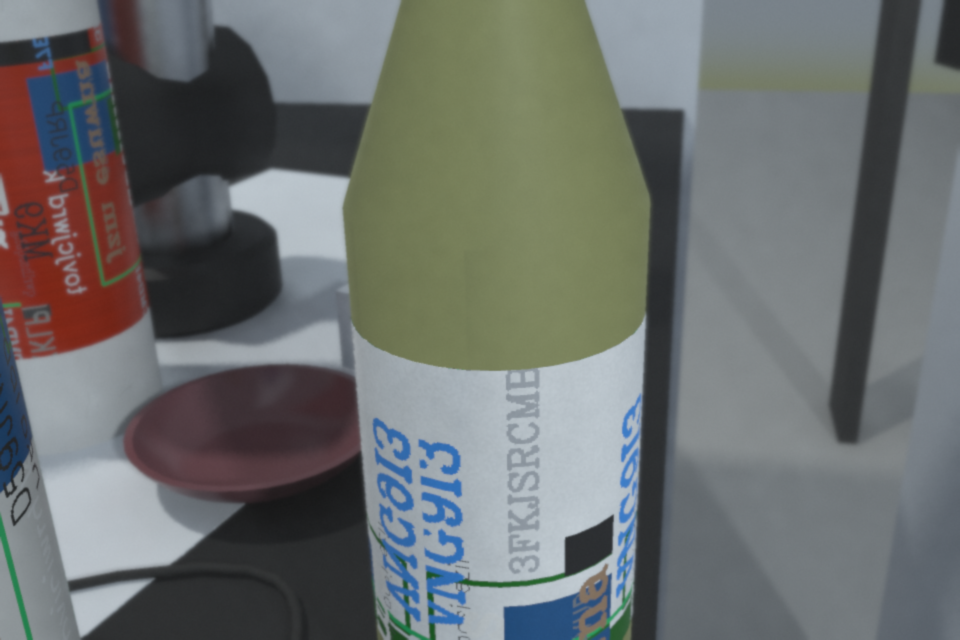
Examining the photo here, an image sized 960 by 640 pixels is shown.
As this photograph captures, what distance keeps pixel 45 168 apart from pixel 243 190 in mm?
355

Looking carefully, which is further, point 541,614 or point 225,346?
point 225,346

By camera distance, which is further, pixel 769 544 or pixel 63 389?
pixel 769 544

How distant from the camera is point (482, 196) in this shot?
0.561 feet

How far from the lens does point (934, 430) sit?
0.914 metres

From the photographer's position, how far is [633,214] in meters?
0.183

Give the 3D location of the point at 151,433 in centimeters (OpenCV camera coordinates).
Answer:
(-11.9, 4.1, 36.6)

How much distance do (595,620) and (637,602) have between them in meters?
0.090

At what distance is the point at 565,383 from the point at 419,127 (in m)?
0.053

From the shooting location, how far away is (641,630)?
28.6 centimetres

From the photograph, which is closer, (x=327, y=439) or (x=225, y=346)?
(x=327, y=439)

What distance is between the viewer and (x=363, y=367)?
0.198 m

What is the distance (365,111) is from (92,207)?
582mm

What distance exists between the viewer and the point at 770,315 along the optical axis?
227.1 cm

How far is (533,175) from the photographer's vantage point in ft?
0.562

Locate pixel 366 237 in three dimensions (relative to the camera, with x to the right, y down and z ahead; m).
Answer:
(-0.020, -0.015, 0.183)

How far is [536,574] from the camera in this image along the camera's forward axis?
20.0 cm

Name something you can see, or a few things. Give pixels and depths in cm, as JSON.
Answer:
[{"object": "bowl", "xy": [248, 433], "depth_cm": 38.3}]
